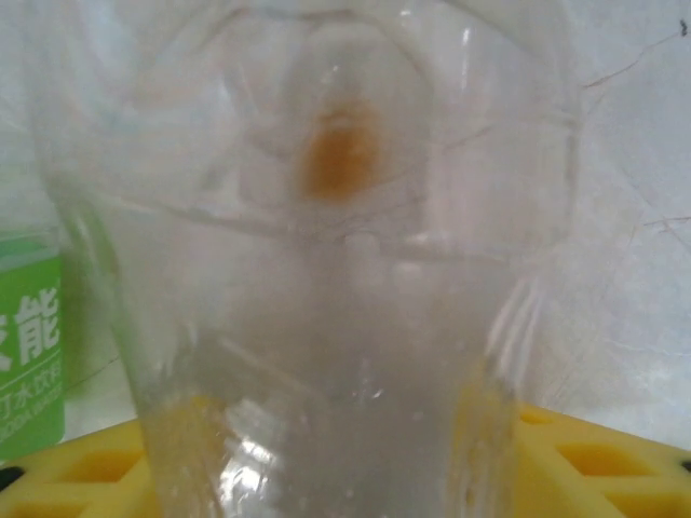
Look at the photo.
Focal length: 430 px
[request] Is the spot at pixel [342, 194] at less than 20 cm from the camera? (Y/N)
[reply] Y.
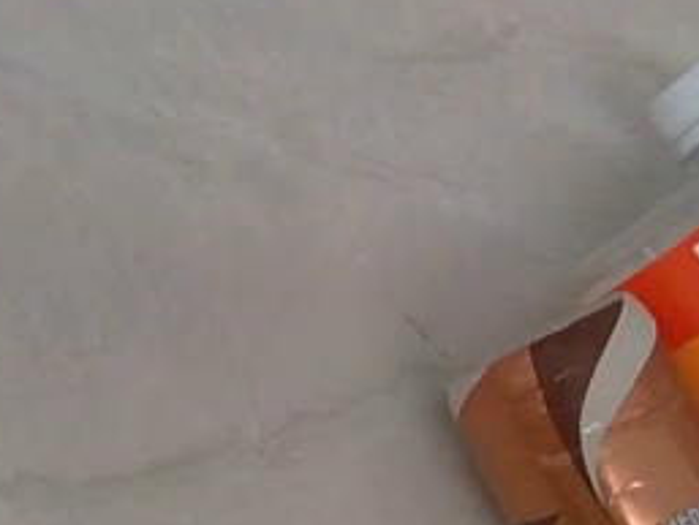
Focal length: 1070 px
[request] Is the spot at pixel [289, 273] at less than 10 cm from the camera? (Y/N)
[reply] N.
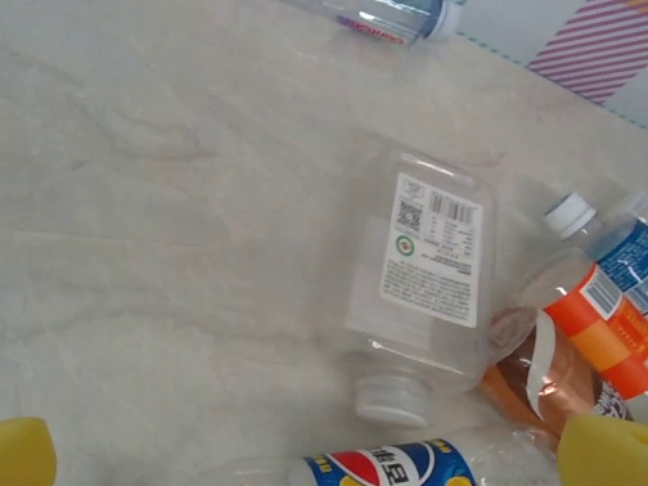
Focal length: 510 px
[request] Is the spot at pixel [228, 305] at less than 70 cm from the camera? (Y/N)
[reply] Y.
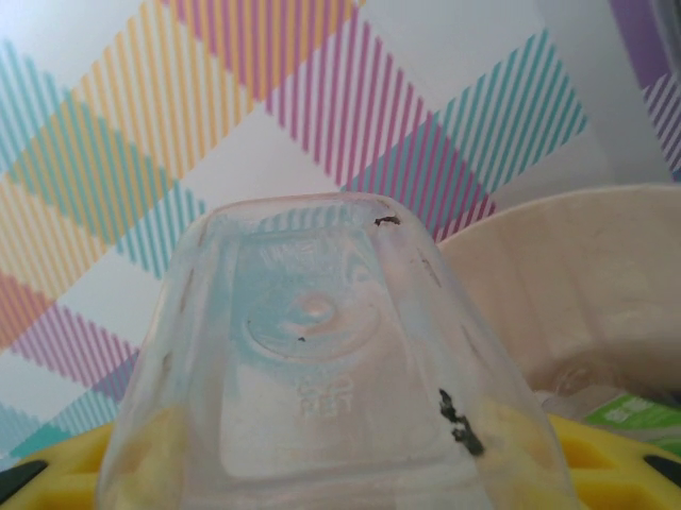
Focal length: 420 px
[request] Is the spot at pixel [339, 101] at less than 70 cm from the camera? (Y/N)
[reply] Y.
